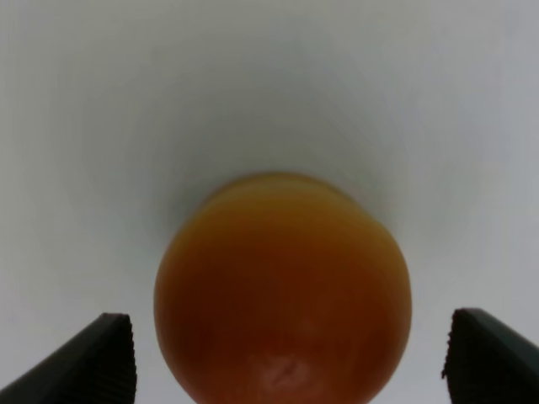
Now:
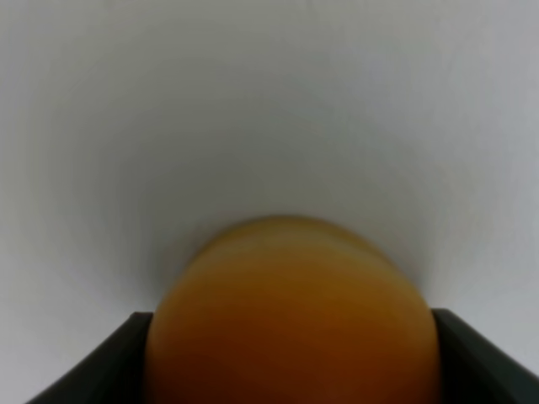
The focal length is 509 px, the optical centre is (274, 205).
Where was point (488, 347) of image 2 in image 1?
on the gripper
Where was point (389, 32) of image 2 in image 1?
[362, 82]
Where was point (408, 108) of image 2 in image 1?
[376, 139]
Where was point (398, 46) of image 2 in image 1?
[369, 93]
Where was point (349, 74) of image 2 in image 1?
[333, 112]
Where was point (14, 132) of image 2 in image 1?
[75, 145]
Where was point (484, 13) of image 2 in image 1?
[432, 72]
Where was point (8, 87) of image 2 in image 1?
[74, 110]
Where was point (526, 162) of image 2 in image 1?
[468, 185]
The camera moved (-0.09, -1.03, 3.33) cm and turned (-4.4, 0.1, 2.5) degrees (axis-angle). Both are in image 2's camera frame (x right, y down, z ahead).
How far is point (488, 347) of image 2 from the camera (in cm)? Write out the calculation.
Match in image 1: it moves with the camera, so can't triangulate
Depth by eye ~ 10.0 cm
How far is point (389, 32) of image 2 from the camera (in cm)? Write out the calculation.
Match in image 1: (362, 82)
Lens distortion: small
Corrected for the turn = (362, 82) rotated by (4.4, -0.1, -2.5) degrees = (357, 36)
Disparity in x = 357 - 389 = -32 px
Pixels from centre = 357 - 274 = 83 px
Depth = (focal length * move right - pixels from centre * move ahead) / disparity = (509 * (-0.09) - 83 * 3.33) / (-32) = (-45.81 - 276.39) / (-32) = -322.2 / (-32) = 10.1 cm
